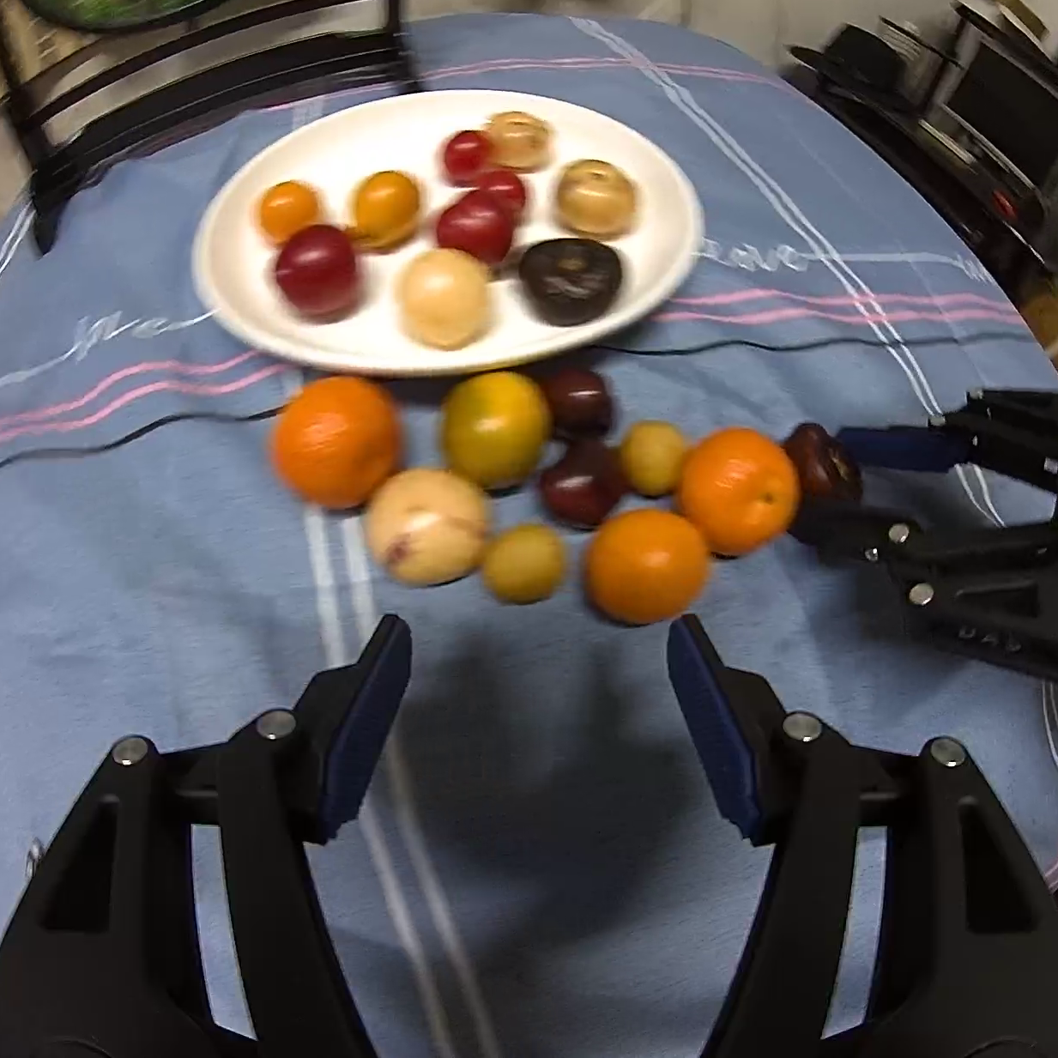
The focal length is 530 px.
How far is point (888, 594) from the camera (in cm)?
18.2
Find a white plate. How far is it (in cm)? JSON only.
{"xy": [396, 134], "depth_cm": 27.8}
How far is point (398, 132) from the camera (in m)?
0.28
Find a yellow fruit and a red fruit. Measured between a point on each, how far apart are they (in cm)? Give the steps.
Yellow fruit: at (496, 420), depth ≈ 17.1 cm
Red fruit: at (315, 265), depth ≈ 18.7 cm
Gap across the image ≈ 10.3 cm
Depth gap = 18.7 - 17.1 = 1.6 cm
Straight-line distance = √(gap across the image² + depth gap²) = √(10.3² + 1.6²) = 10.4 cm
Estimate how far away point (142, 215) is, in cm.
25.4
